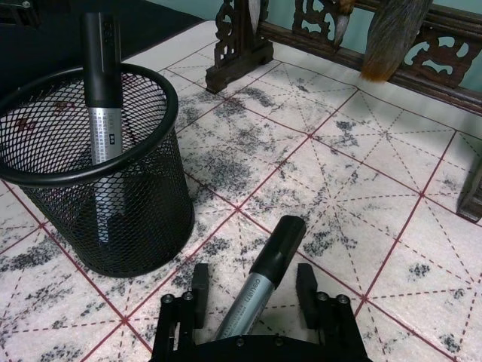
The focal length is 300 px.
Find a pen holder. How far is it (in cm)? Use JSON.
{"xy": [138, 228], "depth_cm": 15.6}
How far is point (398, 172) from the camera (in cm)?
24.1
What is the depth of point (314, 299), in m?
0.148
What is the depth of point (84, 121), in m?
0.190
